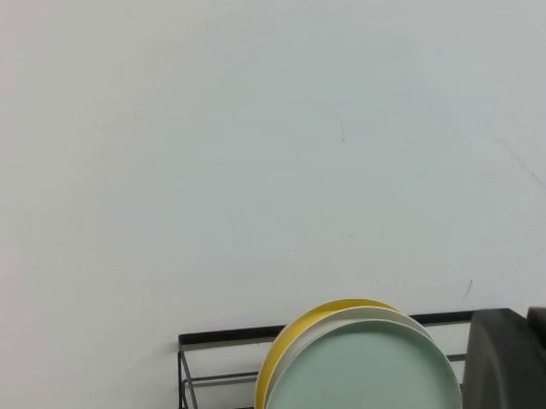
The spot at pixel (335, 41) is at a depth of 68.0 centimetres.
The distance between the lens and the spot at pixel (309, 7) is 66.8 centimetres.
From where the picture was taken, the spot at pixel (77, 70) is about 63.6 centimetres away.
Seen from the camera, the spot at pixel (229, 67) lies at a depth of 66.4 centimetres.
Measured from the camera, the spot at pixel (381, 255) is 74.5 centimetres away.
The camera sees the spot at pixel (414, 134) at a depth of 72.1 centimetres.
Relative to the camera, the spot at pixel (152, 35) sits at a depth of 64.3 centimetres.
